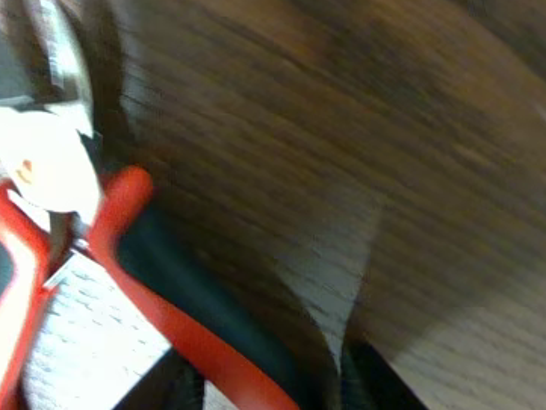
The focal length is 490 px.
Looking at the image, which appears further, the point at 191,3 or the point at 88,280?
the point at 88,280

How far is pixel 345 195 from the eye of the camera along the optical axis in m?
0.080

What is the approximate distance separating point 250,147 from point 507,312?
0.056 m

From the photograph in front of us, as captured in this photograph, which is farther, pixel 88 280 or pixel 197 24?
pixel 88 280

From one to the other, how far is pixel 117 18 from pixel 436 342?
0.078m

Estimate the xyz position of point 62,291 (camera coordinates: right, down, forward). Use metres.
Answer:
(-0.039, 0.016, 0.092)

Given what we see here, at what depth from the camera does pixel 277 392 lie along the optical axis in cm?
9.2

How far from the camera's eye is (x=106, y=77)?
0.238ft

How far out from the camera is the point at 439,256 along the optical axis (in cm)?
8.4

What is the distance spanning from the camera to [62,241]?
8.4 cm

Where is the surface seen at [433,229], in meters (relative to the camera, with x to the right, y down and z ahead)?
(0.027, 0.004, 0.082)

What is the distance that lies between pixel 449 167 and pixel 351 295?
2.9 centimetres

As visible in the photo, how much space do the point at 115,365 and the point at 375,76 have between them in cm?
7.5

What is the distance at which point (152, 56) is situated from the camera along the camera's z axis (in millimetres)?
71

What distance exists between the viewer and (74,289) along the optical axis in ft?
0.300

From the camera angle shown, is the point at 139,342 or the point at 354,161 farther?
the point at 139,342

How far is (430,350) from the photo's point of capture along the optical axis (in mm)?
94

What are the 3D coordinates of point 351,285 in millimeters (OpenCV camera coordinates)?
(14, 14, 88)

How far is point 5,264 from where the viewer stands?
8.5 centimetres

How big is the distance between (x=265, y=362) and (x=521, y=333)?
48 millimetres
